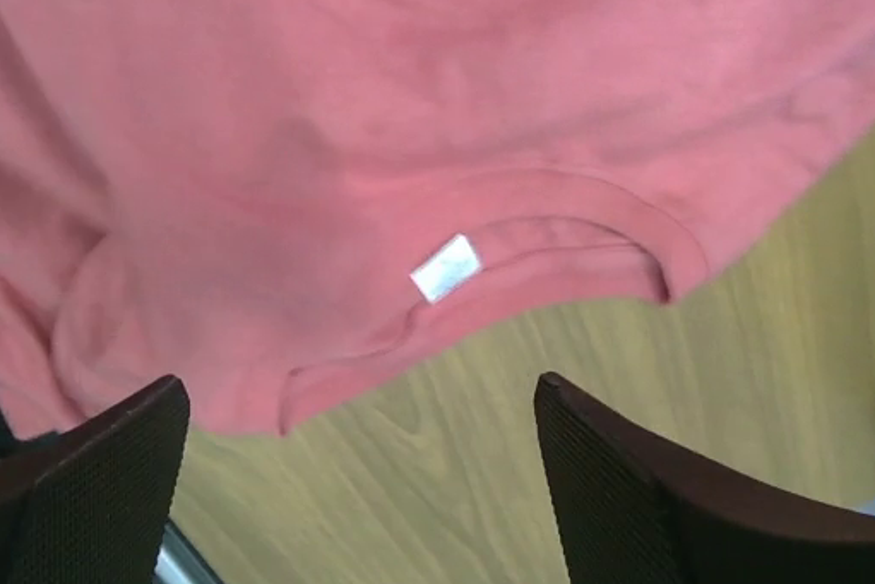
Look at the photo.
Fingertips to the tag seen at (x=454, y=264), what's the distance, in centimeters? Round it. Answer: 14 cm
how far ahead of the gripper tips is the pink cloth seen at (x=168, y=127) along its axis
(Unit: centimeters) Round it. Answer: 12 cm
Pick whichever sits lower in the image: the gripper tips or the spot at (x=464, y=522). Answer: The spot at (x=464, y=522)
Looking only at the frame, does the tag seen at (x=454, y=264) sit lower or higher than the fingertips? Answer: Higher
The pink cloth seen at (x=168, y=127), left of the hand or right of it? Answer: Left
